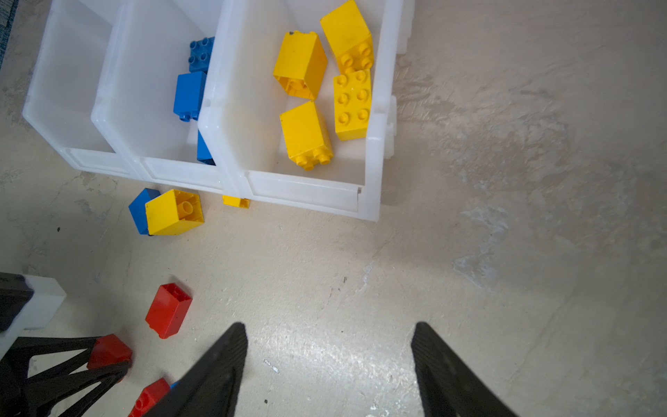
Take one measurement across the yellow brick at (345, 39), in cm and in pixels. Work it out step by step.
Actual span ≈ 3.2 cm
Edge pixels: (330, 46), (369, 30)
Span in the image = sqrt((369 - 330)^2 + (46 - 30)^2) = 42 px
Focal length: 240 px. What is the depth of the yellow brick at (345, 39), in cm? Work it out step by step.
Distance from the camera = focal length * actual span / span in the image = 240 * 3.2 / 42 = 18.3 cm
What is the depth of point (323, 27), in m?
0.197
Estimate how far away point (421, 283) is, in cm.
18.5
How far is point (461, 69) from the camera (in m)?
0.195
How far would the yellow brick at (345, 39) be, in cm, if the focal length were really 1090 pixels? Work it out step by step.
Distance from the camera = focal length * actual span / span in the image = 1090 * 3.2 / 42 = 83.0 cm
